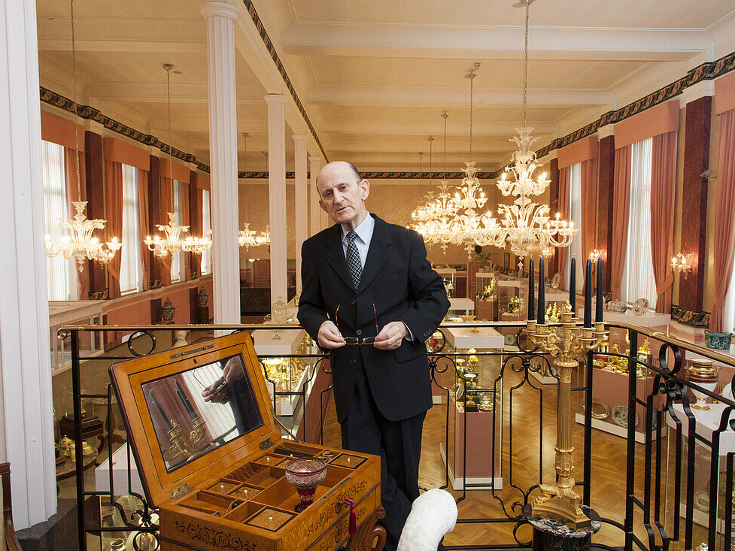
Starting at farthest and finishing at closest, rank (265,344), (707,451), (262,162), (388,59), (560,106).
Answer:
(262,162) > (560,106) > (388,59) > (265,344) > (707,451)

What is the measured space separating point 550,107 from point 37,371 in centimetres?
999

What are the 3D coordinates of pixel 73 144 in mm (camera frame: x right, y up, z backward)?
(-4805, 2141, -8088)

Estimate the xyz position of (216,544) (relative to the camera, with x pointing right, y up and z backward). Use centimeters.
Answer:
(-37, -66, -121)

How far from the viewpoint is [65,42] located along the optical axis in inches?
246

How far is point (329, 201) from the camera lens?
174 cm

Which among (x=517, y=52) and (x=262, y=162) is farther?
(x=262, y=162)

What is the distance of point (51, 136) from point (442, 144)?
1002 centimetres

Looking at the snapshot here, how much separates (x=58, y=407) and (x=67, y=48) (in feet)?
14.6

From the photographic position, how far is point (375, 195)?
19106 mm

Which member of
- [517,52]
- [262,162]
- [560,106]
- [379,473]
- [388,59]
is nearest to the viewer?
[379,473]

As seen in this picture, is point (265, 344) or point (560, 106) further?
point (560, 106)

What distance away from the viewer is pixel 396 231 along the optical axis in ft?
6.06

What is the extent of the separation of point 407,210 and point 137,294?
11261 millimetres

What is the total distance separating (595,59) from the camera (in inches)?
263

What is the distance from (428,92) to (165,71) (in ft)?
15.1

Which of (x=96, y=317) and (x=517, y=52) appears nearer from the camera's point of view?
(x=517, y=52)

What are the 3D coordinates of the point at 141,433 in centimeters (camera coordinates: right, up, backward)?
(-60, -42, -130)

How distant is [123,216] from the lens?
33.5 feet

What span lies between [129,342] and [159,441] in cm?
121

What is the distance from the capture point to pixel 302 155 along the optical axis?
32.2ft

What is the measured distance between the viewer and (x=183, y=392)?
1.47m

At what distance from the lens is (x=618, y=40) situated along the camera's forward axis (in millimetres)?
6437
